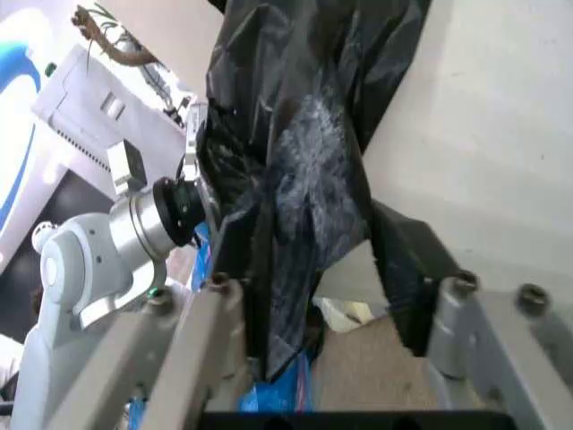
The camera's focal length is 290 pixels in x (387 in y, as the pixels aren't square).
[request] quick q: the point at (x=92, y=238) under 70cm from the cam?
[reply] Yes.
[request] Assess if the point at (x=277, y=398) is at a larger distance from the camera than the point at (x=137, y=173).
[reply] Yes.
[request] Would you say the point at (x=130, y=196) lies more than 10cm from where the camera is?
[reply] Yes.
[request] Distance of the point at (x=153, y=256) from the lens? Report lengths in centimeters. Roughly is fine.
[reply] Around 34cm.
[request] Where along the depth axis is the point at (x=48, y=344), counting from the camera? Report lengths in centimeters. Roughly is fine.
[reply] Around 32cm.
[request] what depth is the point at (x=161, y=249) at
Report lengths in centimeters. Roughly is fine.
[reply] Around 34cm.
